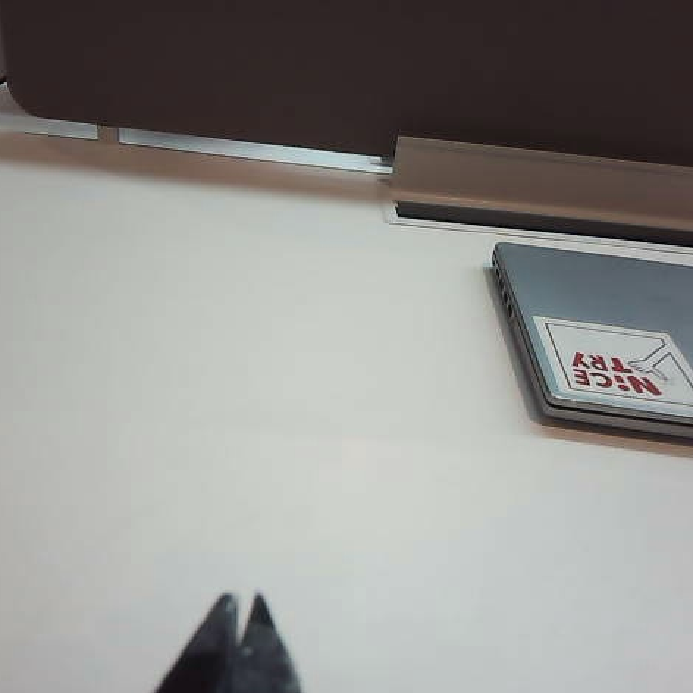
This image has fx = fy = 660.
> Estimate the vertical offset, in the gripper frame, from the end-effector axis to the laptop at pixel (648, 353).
12.9 cm down
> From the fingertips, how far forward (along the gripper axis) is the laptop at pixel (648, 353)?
around 31.4 cm
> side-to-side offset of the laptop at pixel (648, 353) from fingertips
22.5 cm right
